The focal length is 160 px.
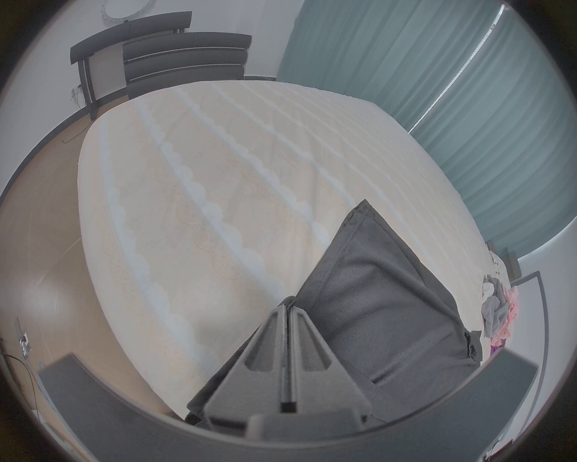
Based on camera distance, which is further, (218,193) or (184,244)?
(218,193)

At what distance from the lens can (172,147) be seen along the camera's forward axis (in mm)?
147

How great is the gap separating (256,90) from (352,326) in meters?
0.471

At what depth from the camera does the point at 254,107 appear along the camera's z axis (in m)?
0.241

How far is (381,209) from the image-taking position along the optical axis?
8.62 inches

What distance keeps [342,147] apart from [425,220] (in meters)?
0.238

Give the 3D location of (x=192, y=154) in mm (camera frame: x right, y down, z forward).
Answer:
(-109, -88, 152)

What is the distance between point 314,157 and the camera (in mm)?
218

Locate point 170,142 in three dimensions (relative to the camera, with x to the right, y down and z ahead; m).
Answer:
(-0.145, -0.109, 0.148)

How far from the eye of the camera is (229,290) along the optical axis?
0.367 feet

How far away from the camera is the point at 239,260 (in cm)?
12.4

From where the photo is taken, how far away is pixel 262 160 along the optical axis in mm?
180

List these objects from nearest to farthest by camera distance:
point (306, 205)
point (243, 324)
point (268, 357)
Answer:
point (268, 357), point (243, 324), point (306, 205)

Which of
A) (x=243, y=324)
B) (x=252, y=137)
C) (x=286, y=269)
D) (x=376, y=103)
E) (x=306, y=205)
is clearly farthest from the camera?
(x=376, y=103)

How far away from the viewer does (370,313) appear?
0.437 feet

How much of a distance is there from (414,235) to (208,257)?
12.07 inches

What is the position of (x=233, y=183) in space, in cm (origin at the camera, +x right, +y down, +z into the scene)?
(-5.6, -4.9, 15.3)

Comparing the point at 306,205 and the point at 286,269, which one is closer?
the point at 286,269

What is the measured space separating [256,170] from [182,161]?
85 millimetres

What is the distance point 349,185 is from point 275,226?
138 millimetres

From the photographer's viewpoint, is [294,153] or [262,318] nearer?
[262,318]

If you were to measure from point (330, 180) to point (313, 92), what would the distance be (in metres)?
0.461

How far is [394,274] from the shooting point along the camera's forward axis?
160 millimetres
